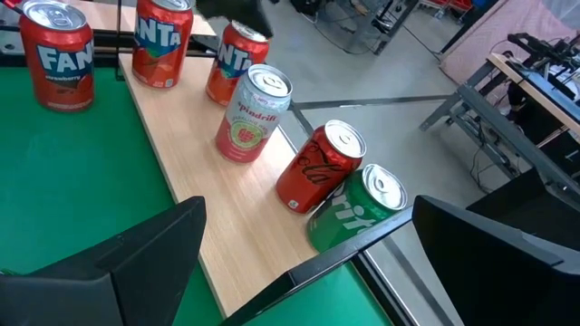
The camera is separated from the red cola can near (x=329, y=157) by 32 centimeters.
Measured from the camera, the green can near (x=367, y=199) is 29 centimeters away.
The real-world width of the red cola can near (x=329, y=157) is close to 6 centimeters.
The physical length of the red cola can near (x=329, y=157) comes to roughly 13 centimeters.
